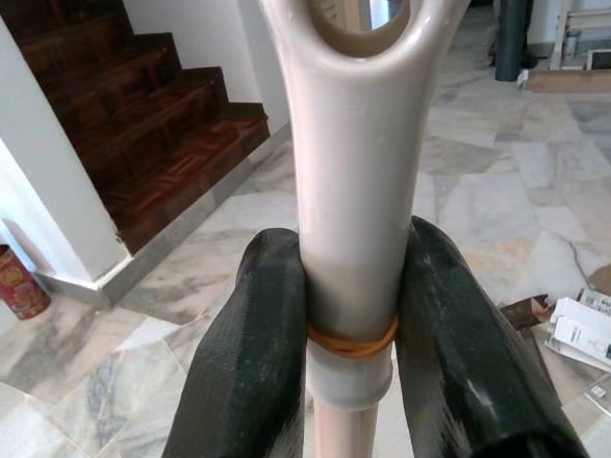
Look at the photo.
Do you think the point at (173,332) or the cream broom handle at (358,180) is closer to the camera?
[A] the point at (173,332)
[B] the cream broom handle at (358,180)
B
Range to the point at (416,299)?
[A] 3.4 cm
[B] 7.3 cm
B
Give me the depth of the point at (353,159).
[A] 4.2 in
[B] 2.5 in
B
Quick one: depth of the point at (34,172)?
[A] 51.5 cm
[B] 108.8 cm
B
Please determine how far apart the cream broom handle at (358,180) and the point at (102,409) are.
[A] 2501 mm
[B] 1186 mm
B
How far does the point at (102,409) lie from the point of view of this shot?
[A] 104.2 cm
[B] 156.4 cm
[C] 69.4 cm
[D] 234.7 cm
A
